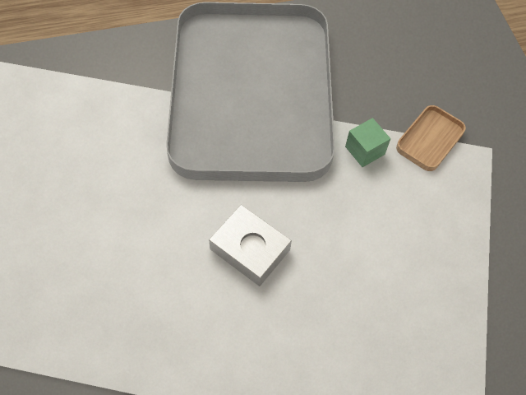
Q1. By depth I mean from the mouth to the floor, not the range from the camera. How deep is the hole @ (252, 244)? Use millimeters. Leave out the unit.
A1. 7

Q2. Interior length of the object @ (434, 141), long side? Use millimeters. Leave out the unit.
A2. 81

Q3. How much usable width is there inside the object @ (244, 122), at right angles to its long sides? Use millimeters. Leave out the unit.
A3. 198

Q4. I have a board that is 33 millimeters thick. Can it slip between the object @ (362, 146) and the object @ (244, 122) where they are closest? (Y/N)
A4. N

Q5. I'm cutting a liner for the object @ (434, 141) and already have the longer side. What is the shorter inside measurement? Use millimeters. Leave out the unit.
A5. 53

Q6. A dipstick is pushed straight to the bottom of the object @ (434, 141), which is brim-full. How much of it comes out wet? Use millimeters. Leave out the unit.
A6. 8

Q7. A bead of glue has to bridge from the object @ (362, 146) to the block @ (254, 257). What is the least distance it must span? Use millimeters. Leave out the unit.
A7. 142

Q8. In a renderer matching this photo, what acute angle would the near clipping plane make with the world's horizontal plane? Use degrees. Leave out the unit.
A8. 28

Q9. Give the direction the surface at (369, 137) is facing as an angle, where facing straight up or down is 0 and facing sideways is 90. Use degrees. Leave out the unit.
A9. 0

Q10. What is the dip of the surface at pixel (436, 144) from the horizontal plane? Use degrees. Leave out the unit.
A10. 0

